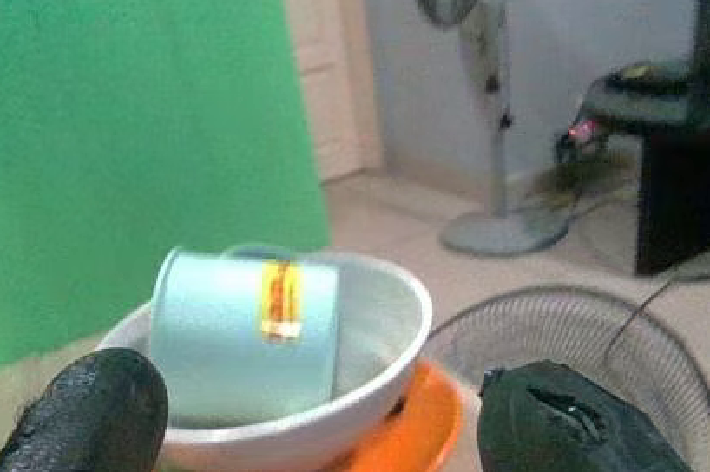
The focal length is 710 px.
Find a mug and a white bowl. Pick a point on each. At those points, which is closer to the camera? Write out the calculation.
Mug: pixel (245, 321), depth ~ 30.2 cm
White bowl: pixel (384, 299), depth ~ 34.6 cm
Compare the depths: 30.2 < 34.6
Closer: mug
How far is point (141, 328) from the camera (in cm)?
38.2
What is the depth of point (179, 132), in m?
0.503
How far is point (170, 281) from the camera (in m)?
0.311
